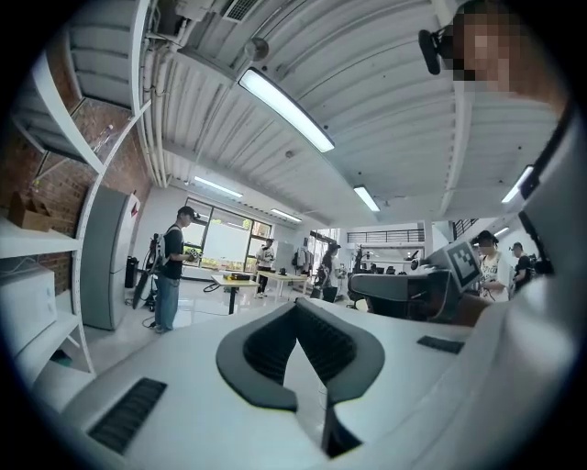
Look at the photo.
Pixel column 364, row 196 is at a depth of 2.42 metres.
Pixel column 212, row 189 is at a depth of 3.88 metres.
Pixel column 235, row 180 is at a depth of 2.82 metres.
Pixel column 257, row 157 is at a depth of 2.32 metres.
